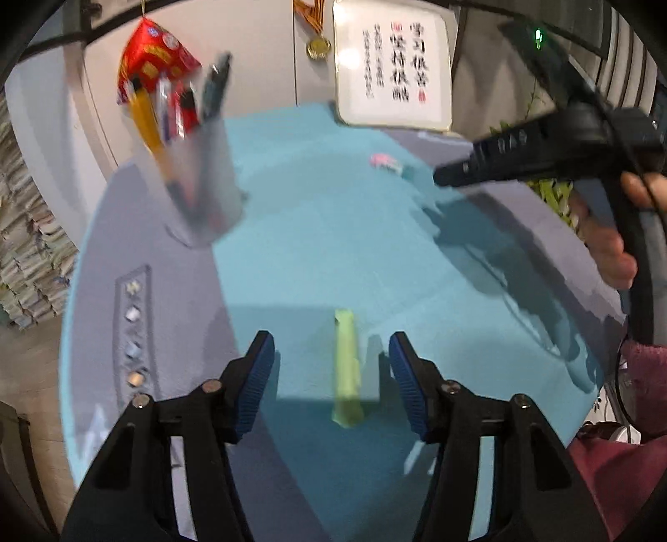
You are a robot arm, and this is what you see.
From the lens, the pen cup at 200,184 is about 0.145 m away.
The green pen at 347,367 lies at roughly 0.137 m from the camera.
The scene depth at the teal mat at 334,234 is 0.210 m.
Of pixel 539,191 and pixel 287,380, the camera is closer to pixel 287,380.
The z-distance from the camera to pixel 515,243 is 0.213 m.
The straight-line distance between the pen cup at 200,184 and the teal mat at 334,234 is 0.112 m.
Of pixel 372,339 and pixel 295,214, the more distant from the viewpoint is pixel 295,214.
